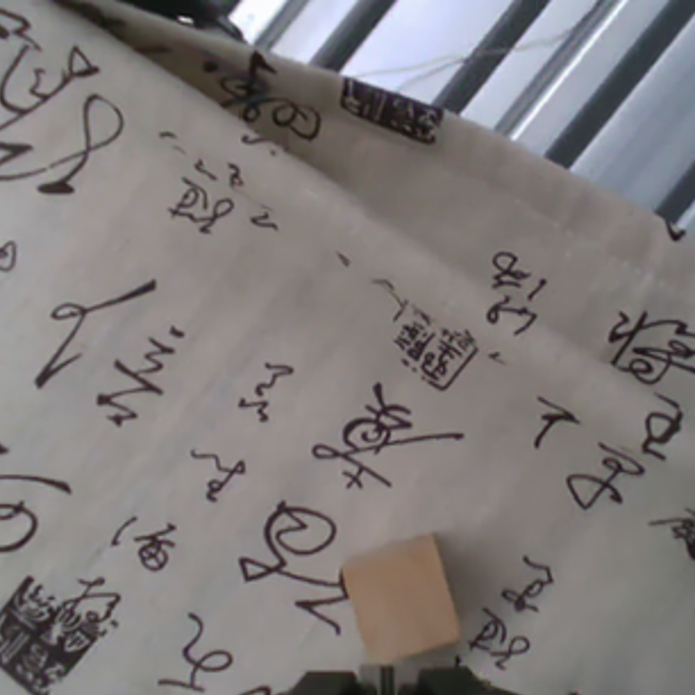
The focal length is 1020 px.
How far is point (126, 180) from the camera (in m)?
0.339
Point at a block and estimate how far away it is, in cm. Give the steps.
Position in the image: (396, 587)
Endpoints: (384, 546), (418, 652)
Size in the image = √((418 − 384)² + (652 − 546)²) = 111 px
Physical size ≈ 3.3 cm
Distance from the camera = focal length × physical size / size in the image = 1020 × 3.3 / 111 = 30.3 cm
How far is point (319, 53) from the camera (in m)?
0.342
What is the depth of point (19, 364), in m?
0.340
